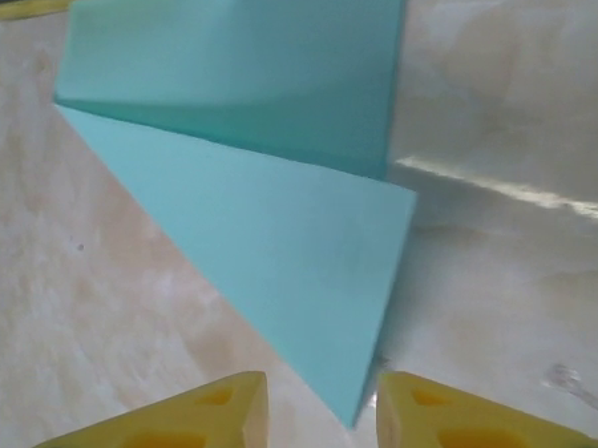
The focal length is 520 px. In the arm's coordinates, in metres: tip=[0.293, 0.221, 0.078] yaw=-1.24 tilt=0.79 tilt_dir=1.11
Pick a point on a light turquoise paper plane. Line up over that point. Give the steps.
Light turquoise paper plane: pixel (322, 16)
Going straight down, the gripper lands at: (458, 337)
Error right in the image ≈ -0.035 m
Error up in the image ≈ 0.096 m
Image right, in the arm's axes = (cos(yaw), sin(yaw)) = (cos(-1.24), sin(-1.24)) = (0.325, -0.946)
Image up, in the arm's axes = (-sin(yaw), cos(yaw)) = (0.946, 0.325)
Move = error right × image right + error up × image up = -0.035 × (0.325, -0.946) + 0.096 × (0.946, 0.325) = (0.079, 0.064) m
New position = tip + move = (0.293, 0.221) + (0.079, 0.064) = (0.372, 0.285) m
Distance to move = √(0.079² + 0.064²) = 0.102 m
Lined up to begin with (within 0.02 m)? 0.102 ≥ 0.02, so no
